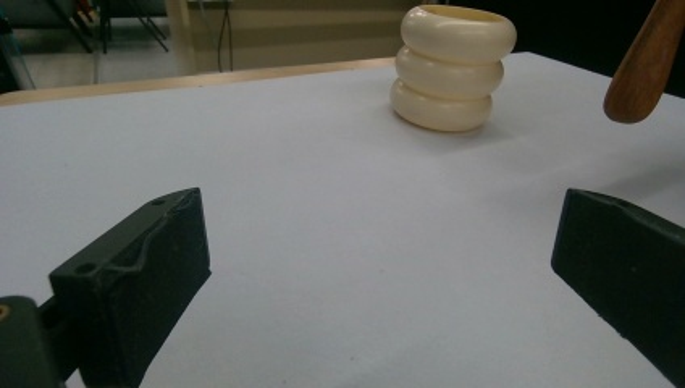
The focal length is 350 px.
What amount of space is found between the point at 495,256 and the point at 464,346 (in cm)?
7.0

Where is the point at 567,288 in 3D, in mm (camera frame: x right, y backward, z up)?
(126, -195, -53)

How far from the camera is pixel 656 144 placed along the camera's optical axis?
0.362 m

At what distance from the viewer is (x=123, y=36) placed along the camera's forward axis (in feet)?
9.856

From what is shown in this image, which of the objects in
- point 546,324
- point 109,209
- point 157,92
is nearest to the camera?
point 546,324

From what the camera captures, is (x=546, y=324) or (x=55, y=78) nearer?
(x=546, y=324)

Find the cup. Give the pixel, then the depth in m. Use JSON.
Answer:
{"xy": [453, 68], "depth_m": 0.305}

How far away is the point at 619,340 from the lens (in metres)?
0.171

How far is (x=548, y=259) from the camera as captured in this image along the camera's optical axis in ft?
0.698

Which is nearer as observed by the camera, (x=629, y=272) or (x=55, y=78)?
(x=629, y=272)

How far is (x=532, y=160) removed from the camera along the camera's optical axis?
0.314m

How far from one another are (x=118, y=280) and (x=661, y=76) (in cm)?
30.4

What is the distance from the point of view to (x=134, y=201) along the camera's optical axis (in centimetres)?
22.5

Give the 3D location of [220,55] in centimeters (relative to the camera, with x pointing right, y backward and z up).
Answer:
(-50.5, -144.3, 57.2)

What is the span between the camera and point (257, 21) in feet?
4.689

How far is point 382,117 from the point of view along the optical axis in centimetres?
36.2

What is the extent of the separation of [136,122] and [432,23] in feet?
0.895

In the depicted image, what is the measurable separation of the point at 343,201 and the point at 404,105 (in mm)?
146
